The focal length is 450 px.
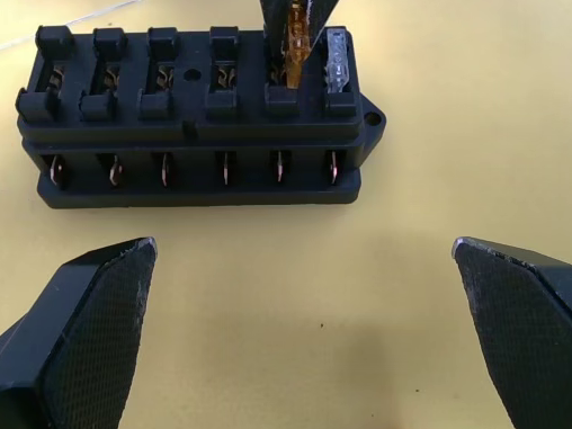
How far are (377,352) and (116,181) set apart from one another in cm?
7.9

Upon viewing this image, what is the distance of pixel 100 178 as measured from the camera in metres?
0.12

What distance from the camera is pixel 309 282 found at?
0.381 ft

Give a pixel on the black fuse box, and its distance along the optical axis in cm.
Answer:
[203,118], 10.7 cm

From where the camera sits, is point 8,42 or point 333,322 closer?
point 333,322

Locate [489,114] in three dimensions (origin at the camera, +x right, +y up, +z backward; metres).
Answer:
(0.065, 0.032, -0.144)

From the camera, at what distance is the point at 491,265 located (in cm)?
8.5

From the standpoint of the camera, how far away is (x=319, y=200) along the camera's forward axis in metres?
0.12

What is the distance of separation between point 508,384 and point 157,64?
0.357 feet

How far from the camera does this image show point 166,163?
0.11 meters

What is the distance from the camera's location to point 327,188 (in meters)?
0.12

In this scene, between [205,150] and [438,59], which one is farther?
[438,59]

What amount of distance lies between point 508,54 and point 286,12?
3.67 inches

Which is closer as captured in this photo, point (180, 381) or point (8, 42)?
point (180, 381)

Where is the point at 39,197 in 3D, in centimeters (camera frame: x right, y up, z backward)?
(-7.1, 0.5, -12.5)

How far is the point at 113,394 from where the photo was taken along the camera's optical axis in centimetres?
7.3

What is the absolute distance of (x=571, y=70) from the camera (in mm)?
154

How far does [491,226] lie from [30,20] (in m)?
0.17
